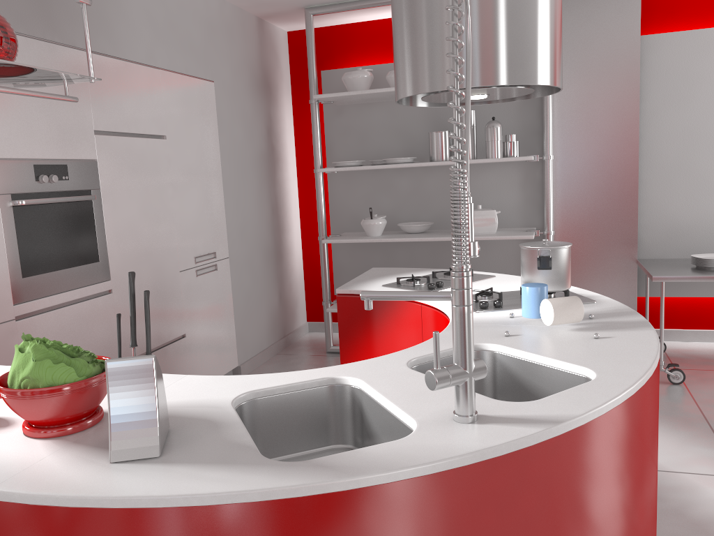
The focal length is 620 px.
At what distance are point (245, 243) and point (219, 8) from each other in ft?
5.26

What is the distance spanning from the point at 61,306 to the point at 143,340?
0.61 meters

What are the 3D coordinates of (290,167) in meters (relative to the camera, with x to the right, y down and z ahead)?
(-0.57, -0.85, 5.26)

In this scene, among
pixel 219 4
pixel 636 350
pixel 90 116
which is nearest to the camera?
pixel 636 350

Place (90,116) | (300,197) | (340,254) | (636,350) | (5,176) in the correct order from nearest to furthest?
(636,350) < (5,176) < (90,116) < (340,254) < (300,197)

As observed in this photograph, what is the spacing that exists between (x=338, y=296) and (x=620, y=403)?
1568 mm

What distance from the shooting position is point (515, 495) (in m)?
1.14

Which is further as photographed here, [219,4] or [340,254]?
[340,254]

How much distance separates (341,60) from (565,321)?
12.7ft

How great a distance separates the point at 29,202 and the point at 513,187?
3.24m

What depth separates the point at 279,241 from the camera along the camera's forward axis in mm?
5034

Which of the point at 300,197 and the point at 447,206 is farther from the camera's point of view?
the point at 300,197

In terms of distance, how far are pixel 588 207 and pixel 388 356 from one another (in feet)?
10.5

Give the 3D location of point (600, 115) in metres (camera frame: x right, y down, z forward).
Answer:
(1.68, -1.05, 4.27)

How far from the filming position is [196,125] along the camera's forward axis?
12.7 ft

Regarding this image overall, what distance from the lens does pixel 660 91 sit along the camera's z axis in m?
4.20

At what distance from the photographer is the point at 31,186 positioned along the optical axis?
263 centimetres

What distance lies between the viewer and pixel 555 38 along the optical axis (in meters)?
2.21

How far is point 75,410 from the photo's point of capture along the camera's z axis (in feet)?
4.10

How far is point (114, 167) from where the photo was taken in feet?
10.3

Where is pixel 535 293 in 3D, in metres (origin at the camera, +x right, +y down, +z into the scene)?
(0.55, 0.08, 1.92)

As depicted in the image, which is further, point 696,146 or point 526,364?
point 696,146

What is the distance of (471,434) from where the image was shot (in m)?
1.16
